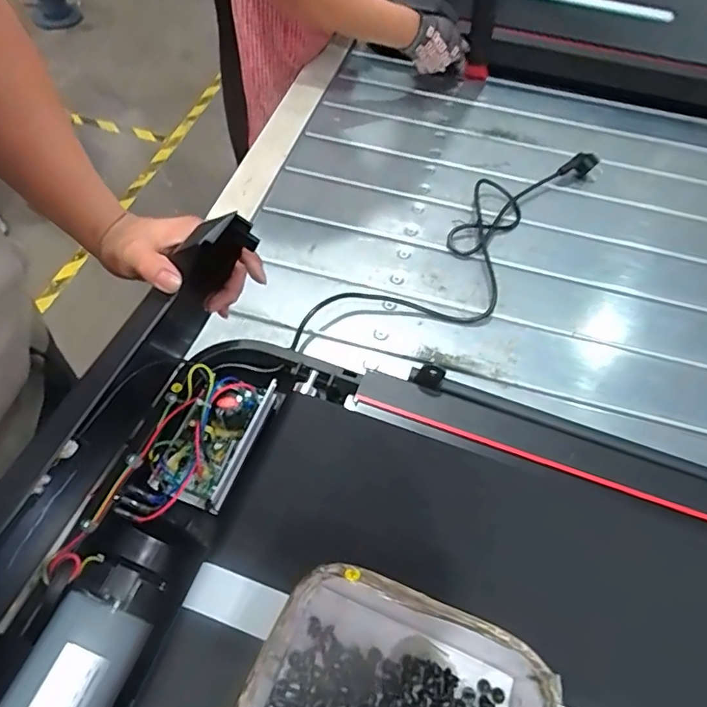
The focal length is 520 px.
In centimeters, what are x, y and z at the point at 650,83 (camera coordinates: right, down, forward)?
(63.2, -57.5, 110.5)

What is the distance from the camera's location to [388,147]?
0.91m

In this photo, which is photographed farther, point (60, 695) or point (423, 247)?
point (423, 247)

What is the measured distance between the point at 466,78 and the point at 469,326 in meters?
0.67

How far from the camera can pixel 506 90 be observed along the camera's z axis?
107.7cm

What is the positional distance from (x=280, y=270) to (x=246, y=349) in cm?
19.7

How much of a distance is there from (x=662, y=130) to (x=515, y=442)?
2.956 ft

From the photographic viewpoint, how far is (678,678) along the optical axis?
50.5cm

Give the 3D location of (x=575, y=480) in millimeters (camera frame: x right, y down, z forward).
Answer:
(211, 121, 494)

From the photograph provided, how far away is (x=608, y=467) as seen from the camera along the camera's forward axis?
0.50 meters

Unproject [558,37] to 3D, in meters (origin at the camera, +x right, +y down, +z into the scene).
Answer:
(0.424, -0.653, 1.074)

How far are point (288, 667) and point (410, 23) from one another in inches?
36.84

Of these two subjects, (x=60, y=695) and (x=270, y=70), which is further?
(x=270, y=70)

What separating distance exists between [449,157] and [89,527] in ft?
2.59

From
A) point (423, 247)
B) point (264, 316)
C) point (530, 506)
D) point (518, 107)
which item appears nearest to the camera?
point (530, 506)

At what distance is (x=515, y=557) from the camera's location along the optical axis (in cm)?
53.4

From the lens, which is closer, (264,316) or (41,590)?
(41,590)

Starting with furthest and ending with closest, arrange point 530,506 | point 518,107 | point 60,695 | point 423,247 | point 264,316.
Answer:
point 518,107 > point 423,247 > point 264,316 > point 530,506 > point 60,695

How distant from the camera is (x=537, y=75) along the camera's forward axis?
112.4 cm

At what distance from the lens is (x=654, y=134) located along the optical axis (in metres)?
1.05

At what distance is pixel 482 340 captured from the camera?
0.68 meters

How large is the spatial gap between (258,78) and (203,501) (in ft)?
2.90

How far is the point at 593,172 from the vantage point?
2.956 feet
